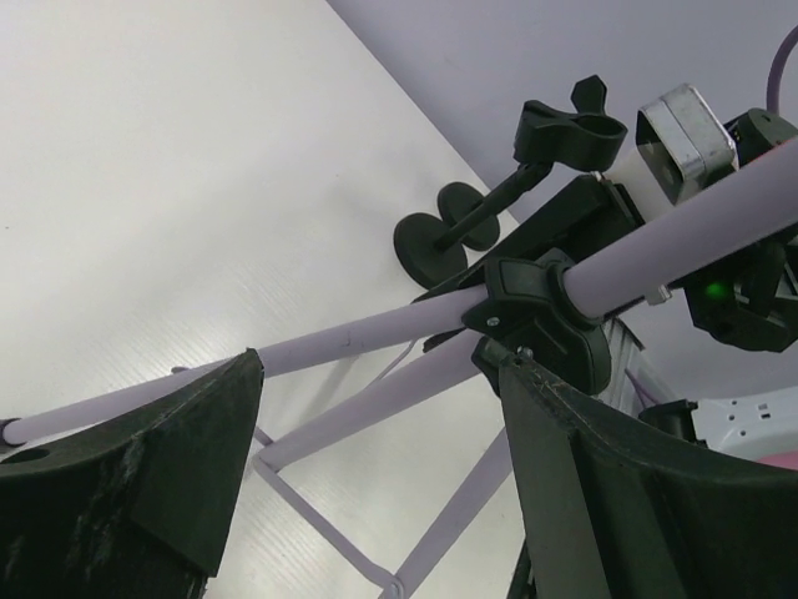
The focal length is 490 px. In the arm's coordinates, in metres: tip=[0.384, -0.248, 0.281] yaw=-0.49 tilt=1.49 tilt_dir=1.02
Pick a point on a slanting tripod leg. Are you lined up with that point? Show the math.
Slanting tripod leg: at (491, 471)
Where the gripper would land if lowered straight down: (168, 511)
Gap right in the image ≈ 0.080 m
Gap up in the image ≈ -0.010 m (measured in the arm's xy plane; from this camera angle, the point appears above the landing spot)
Image right, in the arm's axes = (cos(yaw), sin(yaw)) = (cos(-0.49), sin(-0.49)) = (0.882, -0.471)
Image up, in the arm's axes = (-sin(yaw), cos(yaw)) = (0.471, 0.882)
Move = gap right × image right + gap up × image up = 0.080 × (0.882, -0.471) + (-0.010) × (0.471, 0.882) = (0.066, -0.046) m
Goal = tip + move = (0.384, -0.248) + (0.066, -0.046) = (0.450, -0.294) m
Length of the move = √(0.066² + (-0.046)²) = 0.080 m
Lined up (within 0.02 m)? 0.080 ≥ 0.02, so no
